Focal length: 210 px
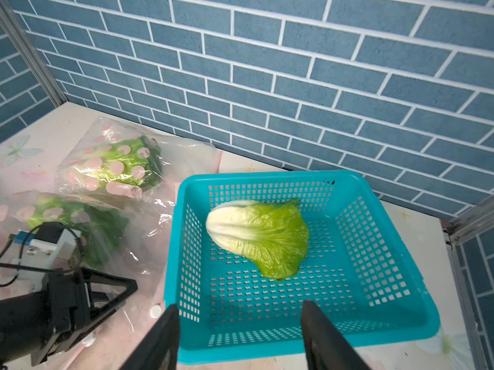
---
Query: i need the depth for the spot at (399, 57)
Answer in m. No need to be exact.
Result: 0.34 m.
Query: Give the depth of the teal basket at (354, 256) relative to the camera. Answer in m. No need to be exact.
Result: 0.41 m.
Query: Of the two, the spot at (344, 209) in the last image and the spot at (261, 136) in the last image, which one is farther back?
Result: The spot at (261, 136) in the last image.
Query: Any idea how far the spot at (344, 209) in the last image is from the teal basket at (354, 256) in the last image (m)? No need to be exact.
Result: 0.09 m.
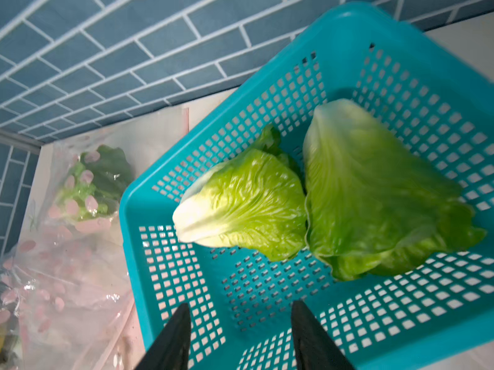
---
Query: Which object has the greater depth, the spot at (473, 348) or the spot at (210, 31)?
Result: The spot at (210, 31).
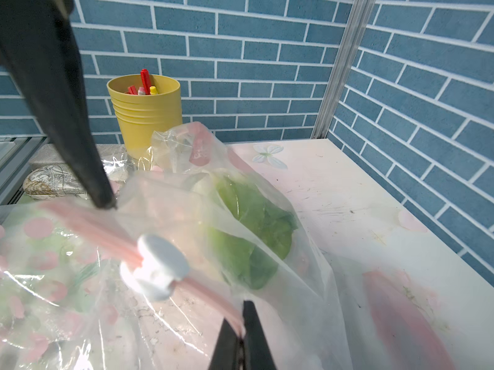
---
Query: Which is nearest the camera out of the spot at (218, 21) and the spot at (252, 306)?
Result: The spot at (252, 306).
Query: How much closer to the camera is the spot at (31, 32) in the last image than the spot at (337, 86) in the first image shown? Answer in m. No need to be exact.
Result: 0.33 m.
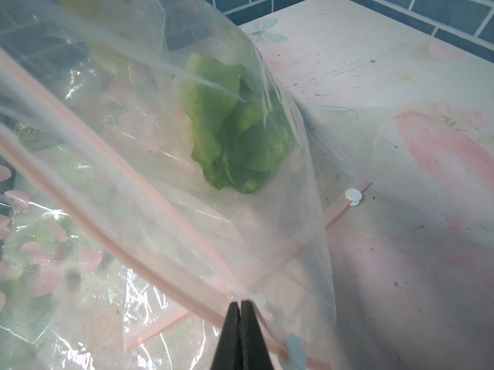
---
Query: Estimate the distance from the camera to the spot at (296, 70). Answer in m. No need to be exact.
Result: 0.38 m.
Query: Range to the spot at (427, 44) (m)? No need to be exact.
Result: 0.38 m.
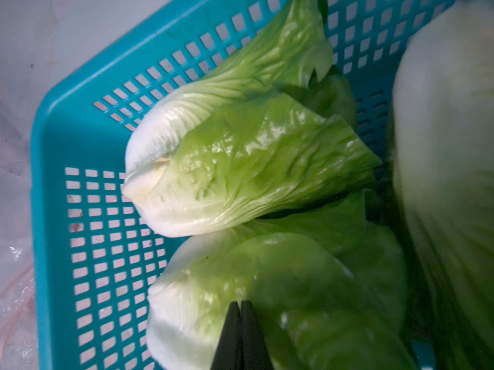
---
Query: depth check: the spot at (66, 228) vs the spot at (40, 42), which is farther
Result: The spot at (40, 42).
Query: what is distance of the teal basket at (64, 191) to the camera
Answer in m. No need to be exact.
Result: 0.15 m.
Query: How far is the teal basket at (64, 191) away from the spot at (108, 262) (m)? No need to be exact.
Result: 0.06 m.
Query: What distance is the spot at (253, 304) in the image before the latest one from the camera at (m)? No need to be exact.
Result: 0.09 m.
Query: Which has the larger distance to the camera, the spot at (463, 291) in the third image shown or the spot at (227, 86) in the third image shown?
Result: The spot at (227, 86) in the third image shown.
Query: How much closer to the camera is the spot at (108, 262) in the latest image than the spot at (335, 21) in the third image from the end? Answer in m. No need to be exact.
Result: 0.35 m.
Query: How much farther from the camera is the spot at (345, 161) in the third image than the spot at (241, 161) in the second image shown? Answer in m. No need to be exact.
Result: 0.35 m.
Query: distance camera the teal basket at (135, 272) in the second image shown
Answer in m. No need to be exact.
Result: 0.24 m.
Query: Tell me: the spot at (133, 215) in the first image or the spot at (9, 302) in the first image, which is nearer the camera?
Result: The spot at (9, 302) in the first image.
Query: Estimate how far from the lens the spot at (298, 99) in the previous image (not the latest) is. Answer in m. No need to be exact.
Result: 0.33 m.
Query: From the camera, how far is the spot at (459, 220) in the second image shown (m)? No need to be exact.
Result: 0.15 m.
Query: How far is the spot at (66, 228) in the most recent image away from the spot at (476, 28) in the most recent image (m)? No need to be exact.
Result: 0.25 m.
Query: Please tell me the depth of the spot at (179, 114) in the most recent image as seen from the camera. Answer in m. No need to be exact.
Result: 0.12 m.
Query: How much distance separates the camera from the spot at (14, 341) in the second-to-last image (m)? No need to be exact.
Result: 0.18 m.
